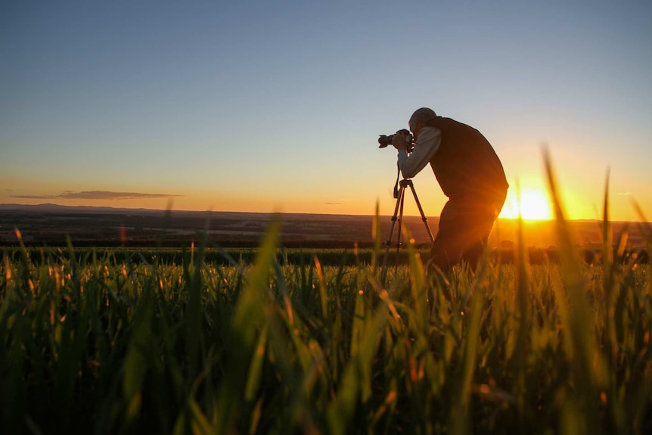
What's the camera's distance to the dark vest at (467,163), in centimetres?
426.4 cm.
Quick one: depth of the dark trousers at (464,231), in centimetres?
426.9 cm.
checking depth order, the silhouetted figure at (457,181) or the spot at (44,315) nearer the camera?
The spot at (44,315).
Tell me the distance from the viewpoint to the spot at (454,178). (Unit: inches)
170.4 in.
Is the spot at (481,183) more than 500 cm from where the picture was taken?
No.
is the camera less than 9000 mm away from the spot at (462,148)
Yes.
